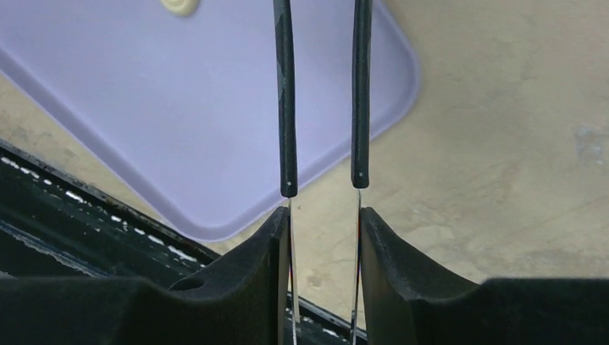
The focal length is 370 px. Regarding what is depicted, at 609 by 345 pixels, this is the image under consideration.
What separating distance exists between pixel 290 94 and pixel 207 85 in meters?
0.14

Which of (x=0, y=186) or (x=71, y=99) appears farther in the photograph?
(x=0, y=186)

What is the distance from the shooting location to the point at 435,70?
9.50 inches

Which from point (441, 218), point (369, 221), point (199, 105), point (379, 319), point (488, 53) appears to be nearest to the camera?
point (379, 319)

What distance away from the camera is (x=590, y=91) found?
237mm

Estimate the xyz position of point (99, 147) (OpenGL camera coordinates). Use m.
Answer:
(-0.150, 0.018, -0.280)

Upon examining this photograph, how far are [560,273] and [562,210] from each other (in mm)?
65

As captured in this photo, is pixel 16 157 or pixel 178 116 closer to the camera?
pixel 178 116

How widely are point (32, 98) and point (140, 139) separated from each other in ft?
0.23

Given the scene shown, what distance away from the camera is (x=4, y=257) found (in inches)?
13.00

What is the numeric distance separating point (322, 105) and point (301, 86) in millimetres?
19

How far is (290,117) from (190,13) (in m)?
0.15

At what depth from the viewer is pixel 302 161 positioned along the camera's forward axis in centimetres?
27.4

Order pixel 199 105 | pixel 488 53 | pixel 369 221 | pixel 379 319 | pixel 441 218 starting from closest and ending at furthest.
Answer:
pixel 379 319
pixel 369 221
pixel 488 53
pixel 199 105
pixel 441 218

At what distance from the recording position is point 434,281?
0.241 feet

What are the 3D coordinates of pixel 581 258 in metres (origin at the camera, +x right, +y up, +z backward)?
(0.235, -0.073, -0.293)

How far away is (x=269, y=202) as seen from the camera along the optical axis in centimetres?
28.8

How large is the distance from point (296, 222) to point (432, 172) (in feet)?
0.38

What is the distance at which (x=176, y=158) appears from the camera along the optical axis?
0.28m

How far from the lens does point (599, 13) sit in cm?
21.7

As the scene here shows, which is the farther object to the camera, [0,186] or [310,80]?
[0,186]

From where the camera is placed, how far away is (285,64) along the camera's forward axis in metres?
0.13

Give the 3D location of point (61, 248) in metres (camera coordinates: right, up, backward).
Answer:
(-0.208, -0.065, -0.327)
